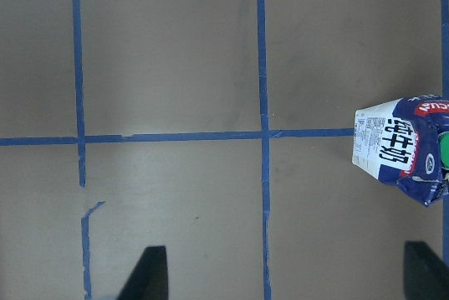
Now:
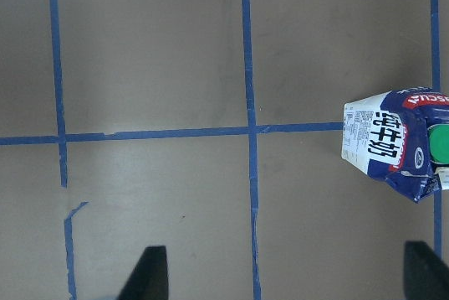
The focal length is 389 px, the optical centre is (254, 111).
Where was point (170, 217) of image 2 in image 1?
[184, 218]
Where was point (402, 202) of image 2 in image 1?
[413, 206]
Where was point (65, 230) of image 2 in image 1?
[82, 228]
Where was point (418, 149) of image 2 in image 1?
[429, 155]
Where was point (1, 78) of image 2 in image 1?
[24, 80]
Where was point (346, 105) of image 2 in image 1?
[357, 111]
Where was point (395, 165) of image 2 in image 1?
[407, 171]
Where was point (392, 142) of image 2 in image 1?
[404, 148]
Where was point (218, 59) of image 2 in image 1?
[233, 66]
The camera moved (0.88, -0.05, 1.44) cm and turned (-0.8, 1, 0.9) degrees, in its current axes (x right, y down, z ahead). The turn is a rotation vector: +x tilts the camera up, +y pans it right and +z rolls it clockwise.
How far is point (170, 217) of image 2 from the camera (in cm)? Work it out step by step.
In image 1: (184, 218)
Lens distortion: small
Without the rotation = (184, 218) rotated by (0.8, -1, -0.9) degrees = (179, 214)
Disparity in x = 179 - 170 = 9 px, too small to triangulate
Depth by eye ~ 50.6 cm
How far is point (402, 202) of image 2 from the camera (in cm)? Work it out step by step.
In image 1: (413, 206)
Lens distortion: small
Without the rotation = (413, 206) rotated by (0.8, -1, -0.9) degrees = (406, 197)
Disparity in y = 197 - 202 = -5 px, too small to triangulate
Depth by eye ~ 50.4 cm
